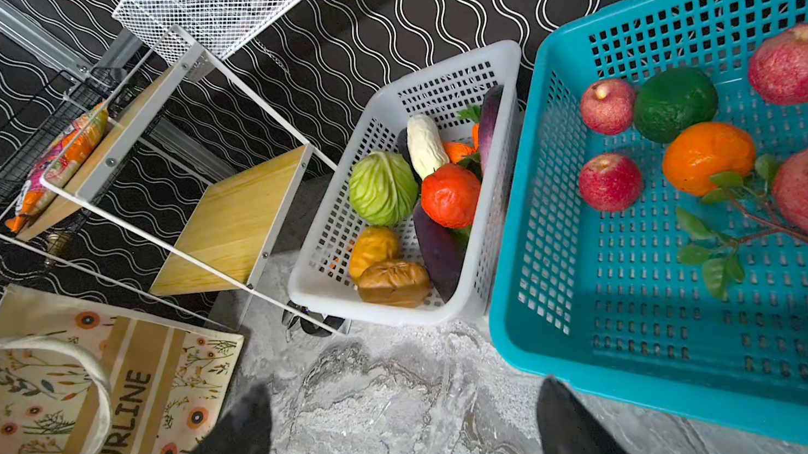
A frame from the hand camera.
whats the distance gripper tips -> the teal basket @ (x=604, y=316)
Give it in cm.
roughly 29.9 cm
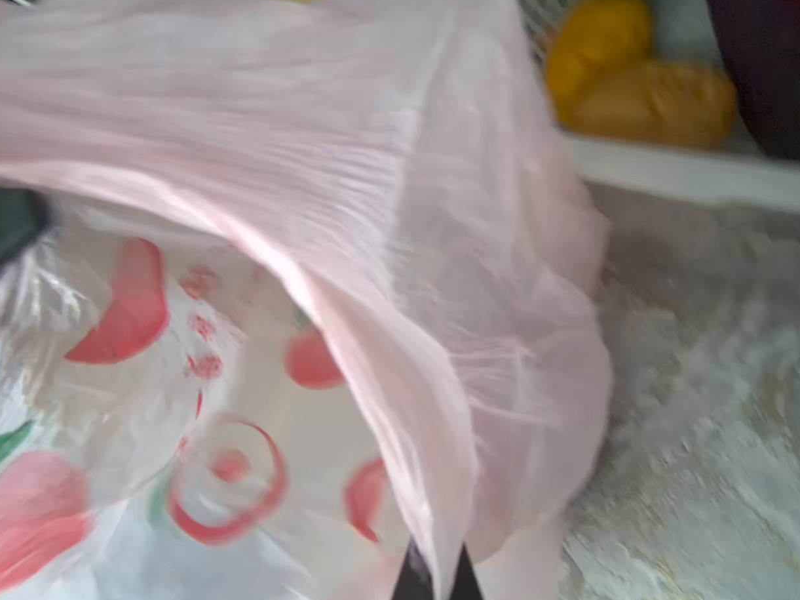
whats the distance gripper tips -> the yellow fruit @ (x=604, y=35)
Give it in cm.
roughly 29.9 cm
